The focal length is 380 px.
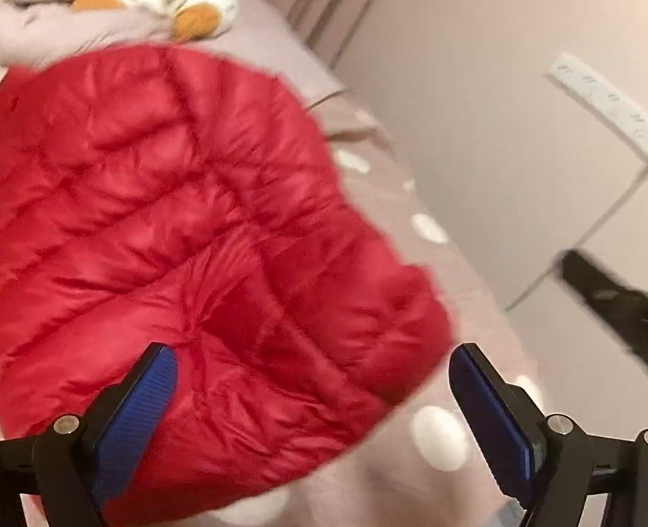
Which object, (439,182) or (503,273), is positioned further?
(439,182)

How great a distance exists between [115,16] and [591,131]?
1.05m

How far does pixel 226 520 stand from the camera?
19.0cm

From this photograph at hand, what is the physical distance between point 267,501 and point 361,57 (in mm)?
1540

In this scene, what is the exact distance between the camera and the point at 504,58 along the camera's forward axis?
902mm

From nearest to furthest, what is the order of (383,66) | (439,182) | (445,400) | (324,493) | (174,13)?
1. (324,493)
2. (445,400)
3. (174,13)
4. (439,182)
5. (383,66)

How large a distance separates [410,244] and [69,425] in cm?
51.0

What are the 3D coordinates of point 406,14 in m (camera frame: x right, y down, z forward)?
(0.320, -0.936, 1.176)

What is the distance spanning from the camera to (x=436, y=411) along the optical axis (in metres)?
0.34

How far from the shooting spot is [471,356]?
9.8 centimetres

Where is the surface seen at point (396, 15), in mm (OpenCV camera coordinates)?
(286, -960, 1220)

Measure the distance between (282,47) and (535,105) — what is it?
2.301ft

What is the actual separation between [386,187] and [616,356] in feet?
2.27

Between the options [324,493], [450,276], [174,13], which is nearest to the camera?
[324,493]

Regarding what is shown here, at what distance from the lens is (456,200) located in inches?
42.14

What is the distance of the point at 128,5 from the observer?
506mm

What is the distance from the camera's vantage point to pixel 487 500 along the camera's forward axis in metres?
0.29

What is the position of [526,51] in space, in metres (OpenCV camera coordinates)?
(0.588, -0.601, 0.845)

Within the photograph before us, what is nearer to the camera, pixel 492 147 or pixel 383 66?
pixel 492 147

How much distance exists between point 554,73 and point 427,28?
20.74 inches

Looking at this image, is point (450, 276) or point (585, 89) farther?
point (585, 89)

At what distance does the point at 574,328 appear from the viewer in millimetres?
778

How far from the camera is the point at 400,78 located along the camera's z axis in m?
1.23
